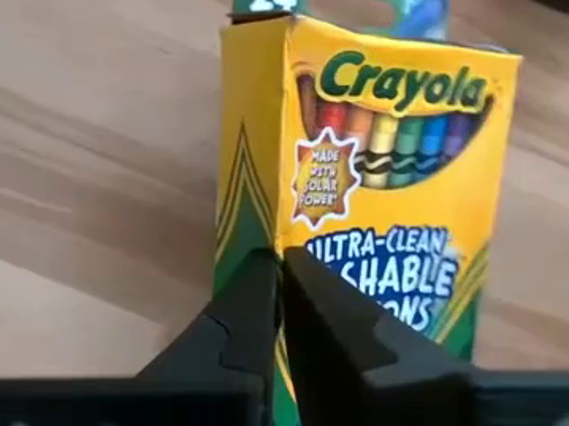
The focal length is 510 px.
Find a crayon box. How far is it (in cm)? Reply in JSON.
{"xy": [366, 117], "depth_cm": 10.6}
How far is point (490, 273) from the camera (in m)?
0.17
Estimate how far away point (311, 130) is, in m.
0.10
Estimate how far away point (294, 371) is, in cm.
8.8
